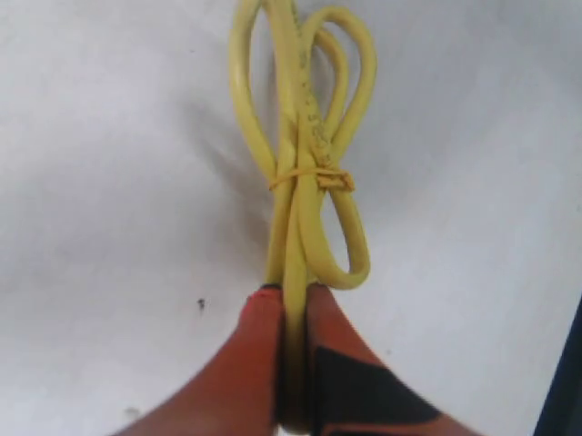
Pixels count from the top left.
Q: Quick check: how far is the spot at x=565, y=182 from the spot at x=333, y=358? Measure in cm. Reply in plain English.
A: I'd say 18.7 centimeters.
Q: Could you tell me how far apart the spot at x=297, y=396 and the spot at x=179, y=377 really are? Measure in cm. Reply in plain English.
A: approx 5.3 centimeters
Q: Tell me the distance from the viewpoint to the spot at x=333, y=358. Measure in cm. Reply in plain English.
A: The camera is 8.0 centimeters from the spot at x=333, y=358.
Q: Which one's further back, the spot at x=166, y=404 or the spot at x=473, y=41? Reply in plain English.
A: It's the spot at x=473, y=41.
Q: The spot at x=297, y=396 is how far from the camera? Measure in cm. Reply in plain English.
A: 9.7 centimeters from the camera.
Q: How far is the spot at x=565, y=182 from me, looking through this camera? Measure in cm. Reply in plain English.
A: About 21.6 centimeters.
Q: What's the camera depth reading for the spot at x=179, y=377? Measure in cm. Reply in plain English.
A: 13.6 centimeters or so.
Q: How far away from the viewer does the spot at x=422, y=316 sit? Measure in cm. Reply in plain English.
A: 17.7 centimeters.
